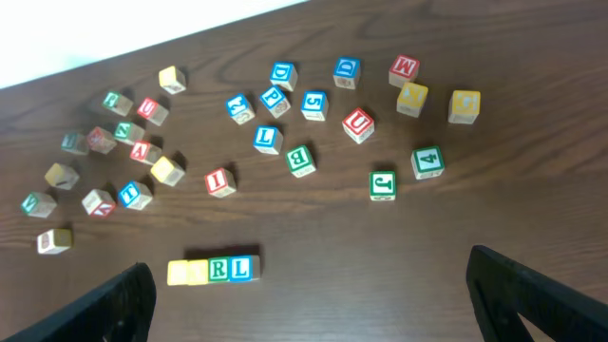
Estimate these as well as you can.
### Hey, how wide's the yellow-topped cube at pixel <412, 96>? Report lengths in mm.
Around 32 millimetres, I'd say.

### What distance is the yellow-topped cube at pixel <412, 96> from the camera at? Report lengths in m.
About 0.391 metres.

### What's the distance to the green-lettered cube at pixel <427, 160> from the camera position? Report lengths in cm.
It's roughly 36.5 centimetres from the lens.

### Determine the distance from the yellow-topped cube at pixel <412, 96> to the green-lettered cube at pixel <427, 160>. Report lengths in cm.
The distance is about 8.6 centimetres.

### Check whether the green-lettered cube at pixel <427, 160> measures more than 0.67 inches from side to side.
yes

